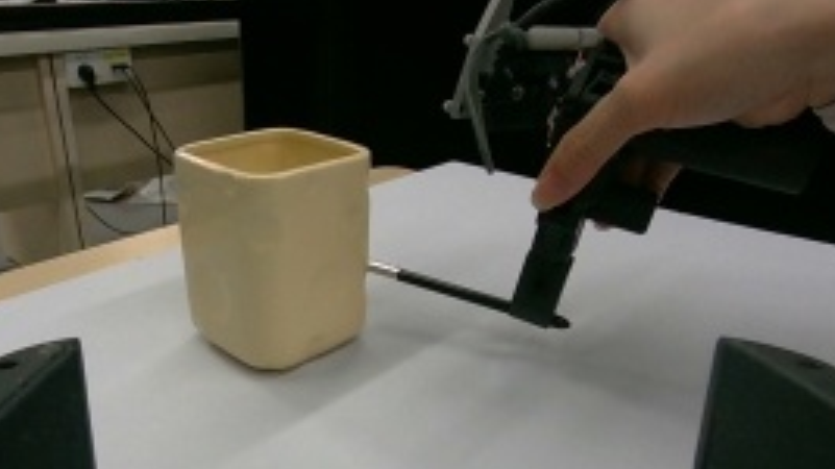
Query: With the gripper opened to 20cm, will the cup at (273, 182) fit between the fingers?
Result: Yep
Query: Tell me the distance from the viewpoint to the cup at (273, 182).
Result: Its depth is about 12.4in.
